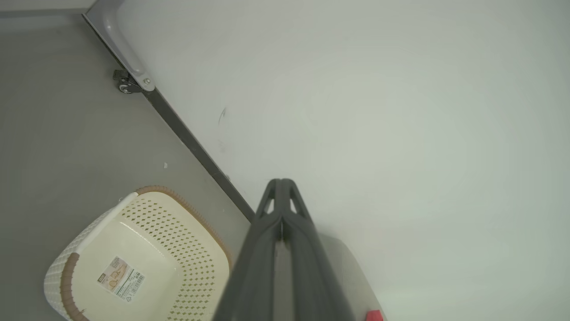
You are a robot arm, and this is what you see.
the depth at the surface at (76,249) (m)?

About 0.253 m.

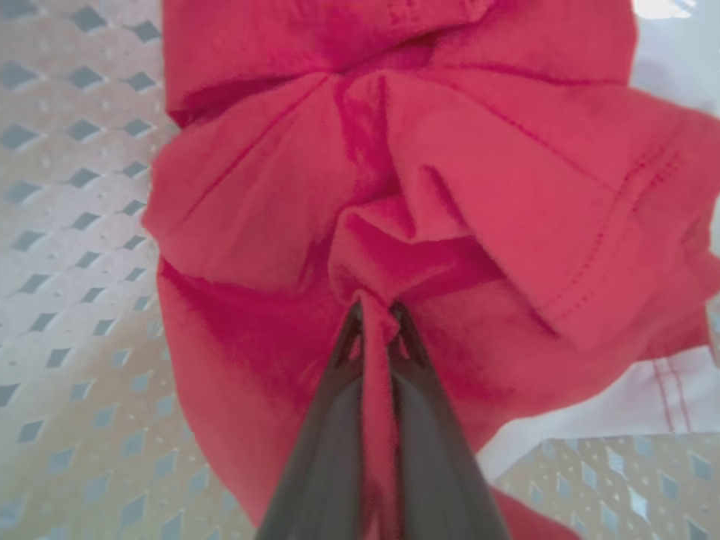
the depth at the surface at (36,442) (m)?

About 0.115 m.

